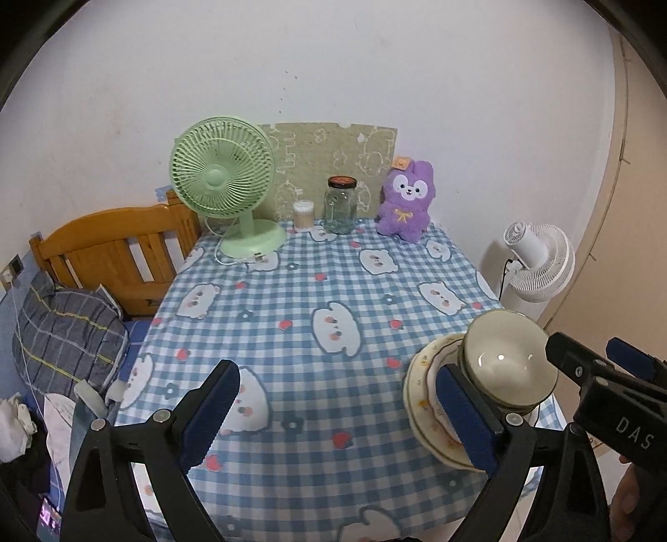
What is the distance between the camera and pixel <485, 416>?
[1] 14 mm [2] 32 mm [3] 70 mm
3
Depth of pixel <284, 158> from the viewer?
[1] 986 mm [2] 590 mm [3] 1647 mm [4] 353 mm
2
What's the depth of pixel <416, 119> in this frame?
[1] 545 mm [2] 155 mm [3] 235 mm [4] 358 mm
1
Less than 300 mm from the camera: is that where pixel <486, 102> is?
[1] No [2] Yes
1
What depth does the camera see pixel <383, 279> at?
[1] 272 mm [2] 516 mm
2
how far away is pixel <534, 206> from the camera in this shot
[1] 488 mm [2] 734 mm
2
